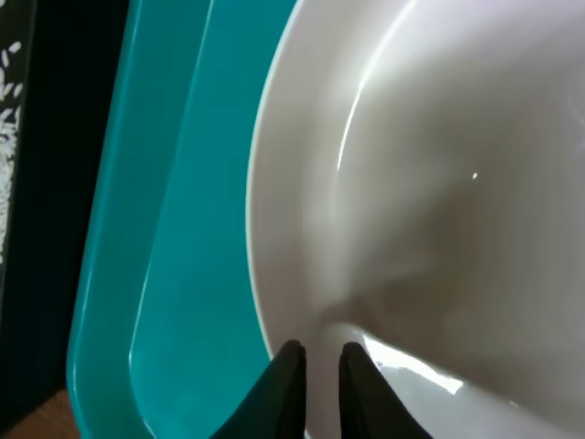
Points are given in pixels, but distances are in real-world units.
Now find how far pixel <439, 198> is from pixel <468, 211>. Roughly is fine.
8mm

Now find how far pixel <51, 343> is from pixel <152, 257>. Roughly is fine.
46mm

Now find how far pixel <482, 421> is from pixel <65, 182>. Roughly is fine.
135mm

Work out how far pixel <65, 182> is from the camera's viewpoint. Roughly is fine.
121mm

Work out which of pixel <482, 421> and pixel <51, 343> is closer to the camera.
pixel <482, 421>

